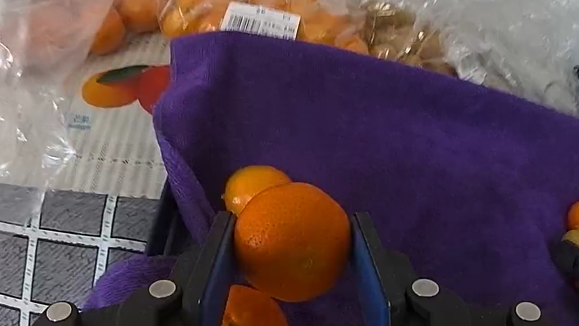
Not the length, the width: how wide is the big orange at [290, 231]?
Approx. 0.036m.
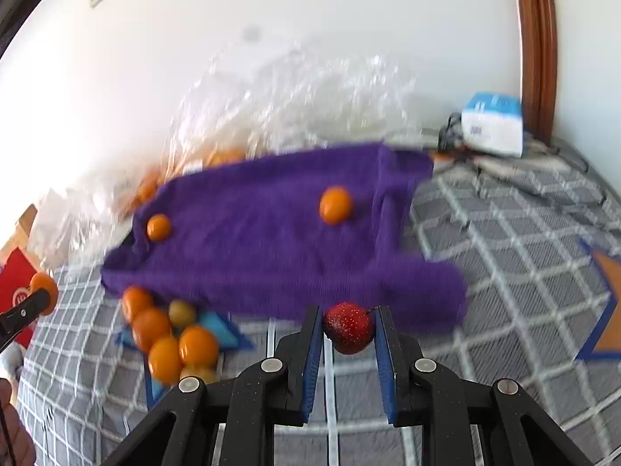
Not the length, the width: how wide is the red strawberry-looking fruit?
Approx. 0.019m.
